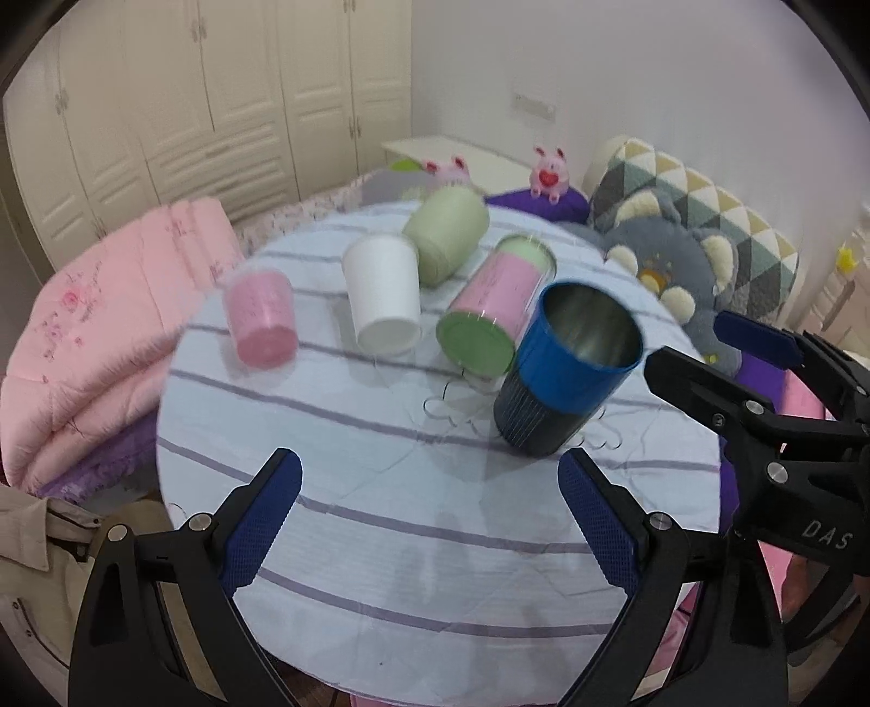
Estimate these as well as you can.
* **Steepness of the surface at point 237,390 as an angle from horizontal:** 0°
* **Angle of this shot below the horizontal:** 49°
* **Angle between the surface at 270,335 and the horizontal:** 84°
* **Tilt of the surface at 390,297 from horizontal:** 17°
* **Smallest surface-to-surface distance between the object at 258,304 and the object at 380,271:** 1.8 in
